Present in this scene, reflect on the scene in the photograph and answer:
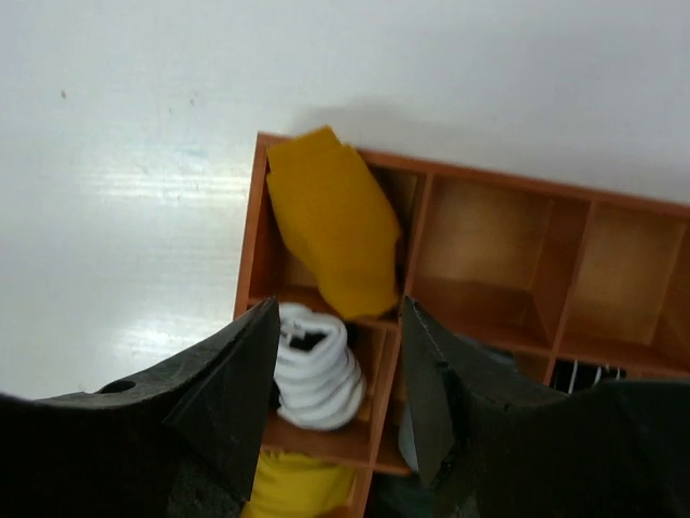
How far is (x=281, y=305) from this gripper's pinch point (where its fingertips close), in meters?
0.081

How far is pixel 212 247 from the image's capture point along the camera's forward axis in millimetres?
272

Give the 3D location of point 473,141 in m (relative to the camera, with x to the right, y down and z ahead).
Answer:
(0.073, -0.070, 0.256)

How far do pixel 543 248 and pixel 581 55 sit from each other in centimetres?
11.6

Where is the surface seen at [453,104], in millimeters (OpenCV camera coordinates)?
(60, -91, 253)

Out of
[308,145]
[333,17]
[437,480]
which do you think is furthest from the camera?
[333,17]

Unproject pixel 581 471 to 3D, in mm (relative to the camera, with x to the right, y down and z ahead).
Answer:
(20, 19, 36)

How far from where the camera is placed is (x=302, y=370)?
0.206 meters

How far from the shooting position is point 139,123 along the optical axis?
0.262 metres

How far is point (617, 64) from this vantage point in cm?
24.7

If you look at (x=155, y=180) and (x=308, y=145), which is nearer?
(x=308, y=145)

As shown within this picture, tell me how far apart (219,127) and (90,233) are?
0.110 meters

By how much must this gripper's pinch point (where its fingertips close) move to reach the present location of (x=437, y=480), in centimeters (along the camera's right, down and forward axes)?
(2.2, 2.6, -6.6)

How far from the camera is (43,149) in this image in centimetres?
26.6

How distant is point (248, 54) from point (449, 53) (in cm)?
12.0

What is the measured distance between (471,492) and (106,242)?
27.9 cm

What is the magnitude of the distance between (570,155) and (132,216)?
0.908 feet

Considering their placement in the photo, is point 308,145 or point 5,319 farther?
point 5,319

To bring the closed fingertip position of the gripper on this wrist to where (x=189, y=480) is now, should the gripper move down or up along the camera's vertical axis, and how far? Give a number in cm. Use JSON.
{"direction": "down", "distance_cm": 2.0}

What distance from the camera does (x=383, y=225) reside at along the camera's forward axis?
0.709ft

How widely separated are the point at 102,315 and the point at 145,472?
0.262 m

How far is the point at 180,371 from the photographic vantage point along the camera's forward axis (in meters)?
0.084

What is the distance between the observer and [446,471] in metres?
0.074

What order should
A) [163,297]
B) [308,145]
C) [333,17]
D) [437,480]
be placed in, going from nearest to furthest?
[437,480] → [308,145] → [333,17] → [163,297]

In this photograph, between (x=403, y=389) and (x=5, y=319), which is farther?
(x=5, y=319)

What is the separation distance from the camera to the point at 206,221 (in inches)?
10.61

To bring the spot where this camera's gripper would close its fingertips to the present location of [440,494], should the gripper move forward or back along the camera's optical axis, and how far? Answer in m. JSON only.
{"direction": "back", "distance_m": 0.067}
